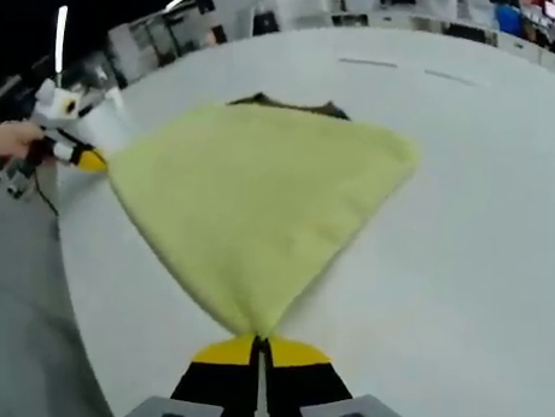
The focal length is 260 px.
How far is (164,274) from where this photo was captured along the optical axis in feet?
0.543

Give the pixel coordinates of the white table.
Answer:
[507,225]

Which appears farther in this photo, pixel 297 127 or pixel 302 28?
pixel 302 28

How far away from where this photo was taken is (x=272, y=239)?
0.153 meters

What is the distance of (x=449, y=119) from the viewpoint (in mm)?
223

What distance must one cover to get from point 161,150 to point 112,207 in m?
0.096

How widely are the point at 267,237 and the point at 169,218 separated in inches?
3.59

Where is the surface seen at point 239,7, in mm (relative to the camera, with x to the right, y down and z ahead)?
(-412, -2490, 2431)

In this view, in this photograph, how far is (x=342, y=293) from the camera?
0.419 ft

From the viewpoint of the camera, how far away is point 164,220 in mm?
196

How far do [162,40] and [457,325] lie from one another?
6.306m

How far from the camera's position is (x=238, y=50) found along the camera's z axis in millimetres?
932

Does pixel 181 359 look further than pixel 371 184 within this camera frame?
No

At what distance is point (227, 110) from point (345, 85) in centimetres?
17.4

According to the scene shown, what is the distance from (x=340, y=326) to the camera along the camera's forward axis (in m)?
0.115

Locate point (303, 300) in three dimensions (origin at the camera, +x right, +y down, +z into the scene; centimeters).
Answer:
(1.4, 4.8, 13.0)

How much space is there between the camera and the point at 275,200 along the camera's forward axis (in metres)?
0.179

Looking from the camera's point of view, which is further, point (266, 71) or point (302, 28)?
point (302, 28)
